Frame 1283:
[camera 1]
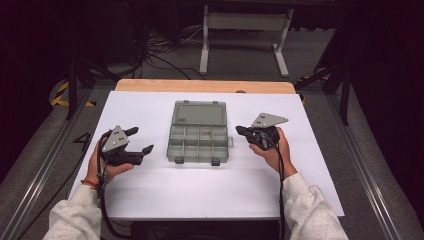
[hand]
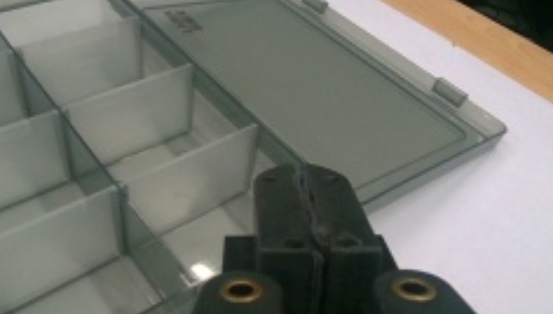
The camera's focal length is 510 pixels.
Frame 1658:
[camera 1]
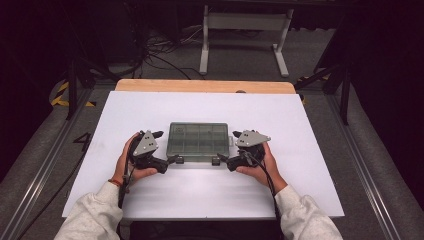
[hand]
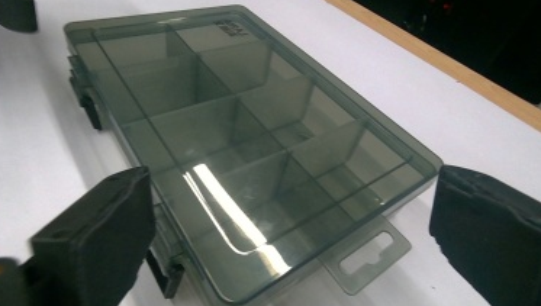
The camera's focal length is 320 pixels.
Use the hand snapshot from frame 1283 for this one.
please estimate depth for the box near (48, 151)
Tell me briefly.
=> Close to 8.2 inches.
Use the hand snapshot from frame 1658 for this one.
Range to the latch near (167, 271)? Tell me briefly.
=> Somewhere near 4.8 inches.
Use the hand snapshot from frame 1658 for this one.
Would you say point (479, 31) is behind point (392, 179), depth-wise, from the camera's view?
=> Yes
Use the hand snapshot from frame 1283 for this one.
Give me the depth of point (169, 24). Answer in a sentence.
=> I'd estimate 13.1 inches.
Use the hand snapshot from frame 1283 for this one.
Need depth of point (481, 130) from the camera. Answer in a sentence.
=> It's roughly 11.7 inches from the lens.
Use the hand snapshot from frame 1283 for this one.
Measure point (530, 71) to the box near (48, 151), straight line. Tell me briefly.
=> 13.5 inches
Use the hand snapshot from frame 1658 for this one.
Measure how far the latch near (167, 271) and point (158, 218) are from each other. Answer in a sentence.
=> The distance is about 0.8 inches.
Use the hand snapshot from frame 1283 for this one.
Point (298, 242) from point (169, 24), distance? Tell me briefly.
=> Approximately 11.0 inches.
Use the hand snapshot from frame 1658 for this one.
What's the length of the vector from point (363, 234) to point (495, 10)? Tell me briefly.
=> roughly 69.6 inches
